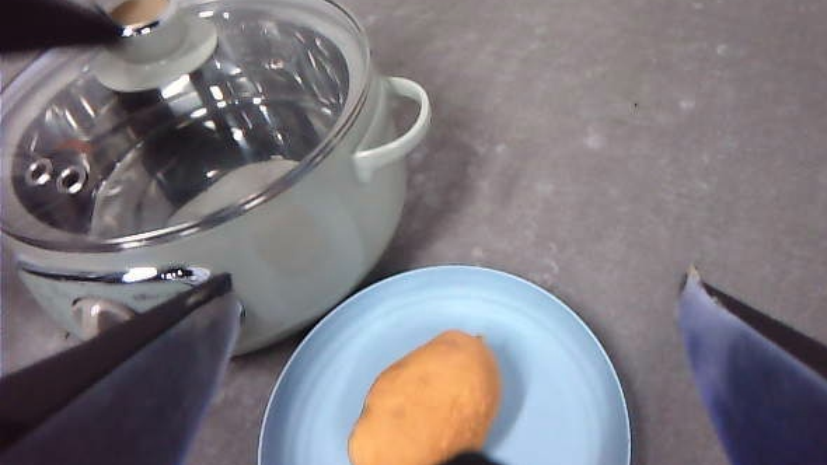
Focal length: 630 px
Q1. Splitting the photo down the middle, which half would be wrong to throw away if the lid is needed, left or right?
A1. Left.

Q2. If the lid had been mistakenly moved to exactly where the potato is, which way would it need to go back in the image, right or left?
A2. Left.

Q3. With pixel x increasing to the right, is the plate at pixel (558, 433)'s x-coordinate minus the image centre's x positive or negative?
A3. Positive.

